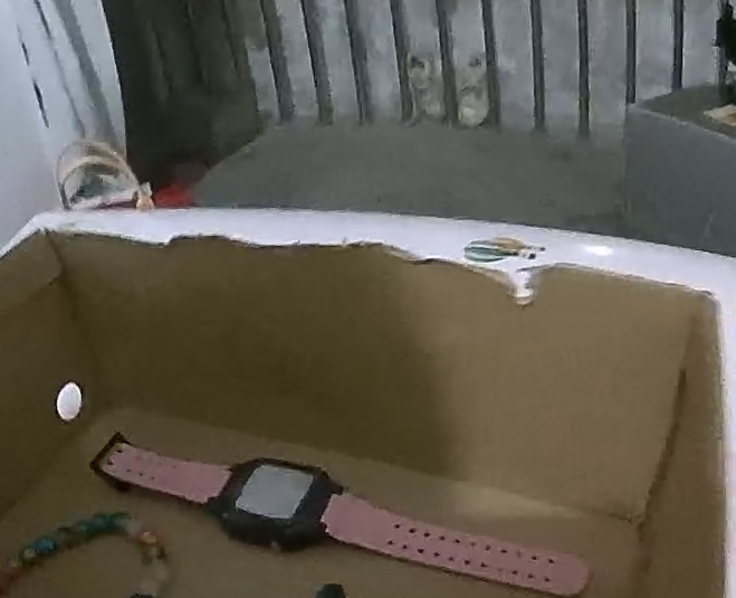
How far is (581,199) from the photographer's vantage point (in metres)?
1.78

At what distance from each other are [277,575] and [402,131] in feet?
7.22

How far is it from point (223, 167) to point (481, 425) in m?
2.08

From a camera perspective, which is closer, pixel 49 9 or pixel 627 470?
pixel 627 470

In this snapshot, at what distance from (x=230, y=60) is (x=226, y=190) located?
63.3 cm

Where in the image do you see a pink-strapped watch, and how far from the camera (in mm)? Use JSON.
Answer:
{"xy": [296, 505], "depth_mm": 263}

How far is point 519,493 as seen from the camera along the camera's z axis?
0.27 meters

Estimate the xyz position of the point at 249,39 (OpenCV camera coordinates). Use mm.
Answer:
(-374, -931, 2297)

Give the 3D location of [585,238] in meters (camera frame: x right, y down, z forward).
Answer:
(0.165, -0.050, 0.502)

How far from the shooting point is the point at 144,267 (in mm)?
290

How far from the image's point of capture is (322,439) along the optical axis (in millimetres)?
300

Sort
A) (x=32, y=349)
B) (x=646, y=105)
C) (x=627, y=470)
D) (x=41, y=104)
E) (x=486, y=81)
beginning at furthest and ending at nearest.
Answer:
1. (x=486, y=81)
2. (x=41, y=104)
3. (x=646, y=105)
4. (x=32, y=349)
5. (x=627, y=470)

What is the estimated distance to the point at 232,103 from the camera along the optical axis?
2.44 meters

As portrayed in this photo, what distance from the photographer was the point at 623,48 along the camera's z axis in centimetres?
197.7

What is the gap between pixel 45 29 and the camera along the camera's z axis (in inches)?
46.71

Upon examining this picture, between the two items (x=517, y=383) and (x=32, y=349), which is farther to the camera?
(x=32, y=349)

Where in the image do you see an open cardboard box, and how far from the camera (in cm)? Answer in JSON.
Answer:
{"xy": [698, 514], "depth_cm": 15.2}

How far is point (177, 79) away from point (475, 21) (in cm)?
106.4

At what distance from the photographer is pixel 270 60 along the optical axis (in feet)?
7.63
